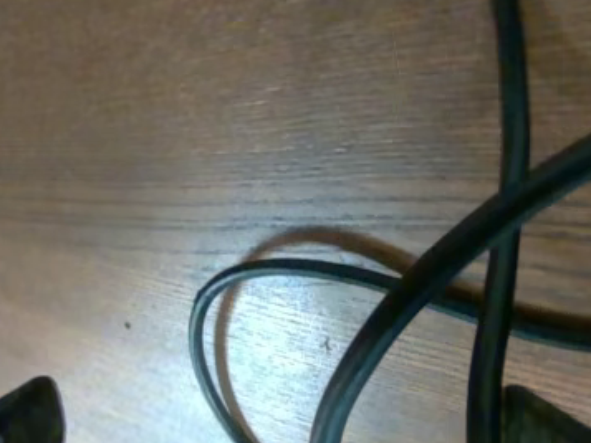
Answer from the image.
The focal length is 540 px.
how far away is pixel x=475, y=202 from the camera in this shot
In millimeters, please. Just the number. -> 142
How far is pixel x=280, y=410 from me, looking through this camera (millimeters)? Just the number. -> 212
What is the distance between the camera and pixel x=547, y=328 (millimeters)? Just the number. -> 140
Give me the range from the camera to pixel x=446, y=329. In millimeters, please. Just the number. -> 159
the depth at pixel x=148, y=369 (millimeters)? Just the number. -> 256
Straight-line distance, pixel x=353, y=90 to pixel x=547, y=328 (millimeters)? Just the number. -> 81
